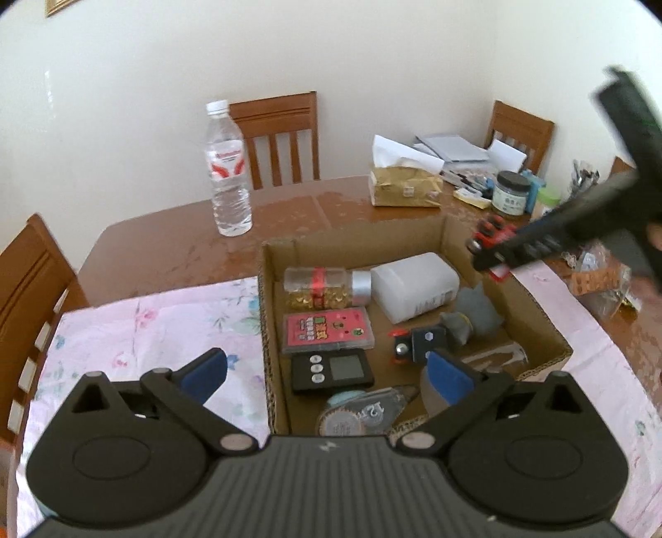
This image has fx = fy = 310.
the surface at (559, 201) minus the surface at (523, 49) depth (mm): -447
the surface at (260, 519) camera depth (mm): 39
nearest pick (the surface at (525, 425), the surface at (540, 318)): surface at (525, 425)
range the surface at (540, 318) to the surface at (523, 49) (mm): 1423
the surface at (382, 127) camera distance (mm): 1230
